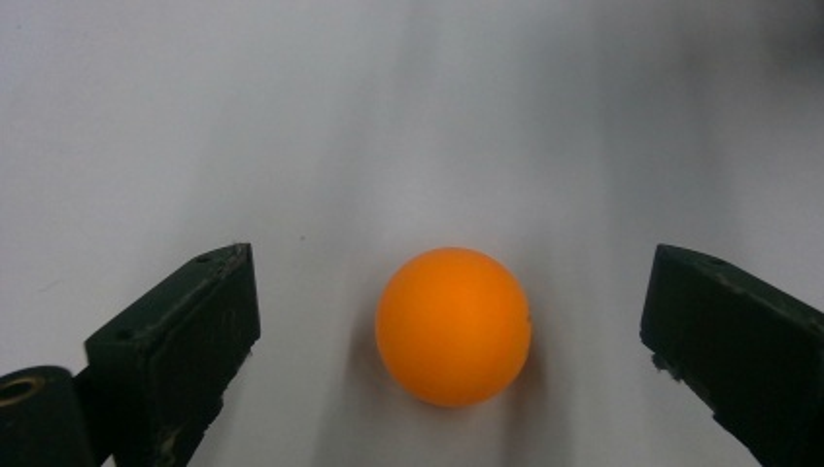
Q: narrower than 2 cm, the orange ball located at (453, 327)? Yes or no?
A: no
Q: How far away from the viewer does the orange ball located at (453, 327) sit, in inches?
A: 3.7 in
